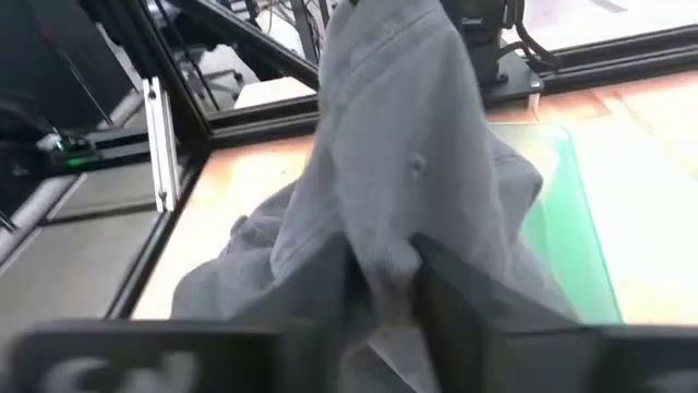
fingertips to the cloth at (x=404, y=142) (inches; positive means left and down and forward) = [-0.2, -1.3, 0.1]
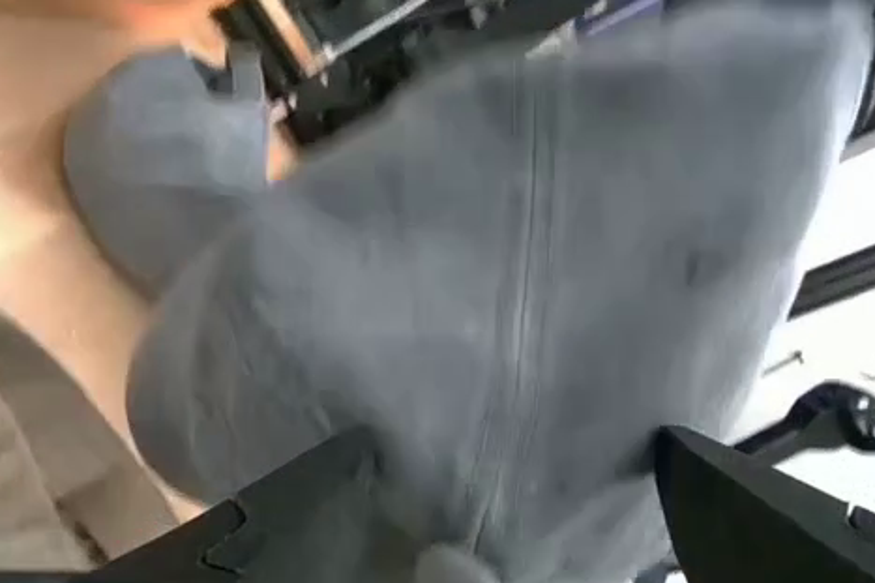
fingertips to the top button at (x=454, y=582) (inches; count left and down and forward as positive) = [0.3, 0.8, -0.4]
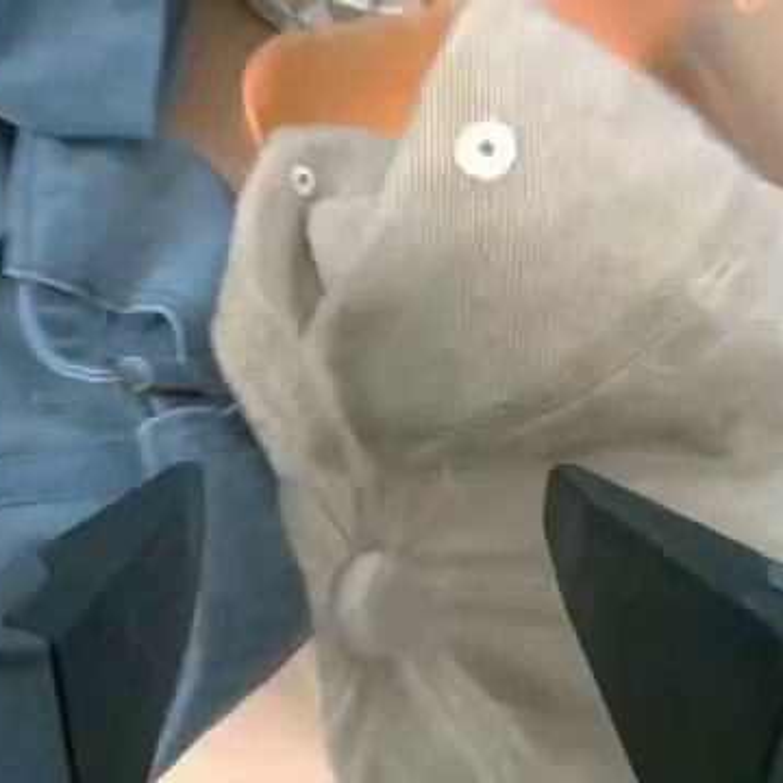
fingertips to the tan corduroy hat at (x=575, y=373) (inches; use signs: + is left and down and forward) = [-1.2, -0.8, 0.3]
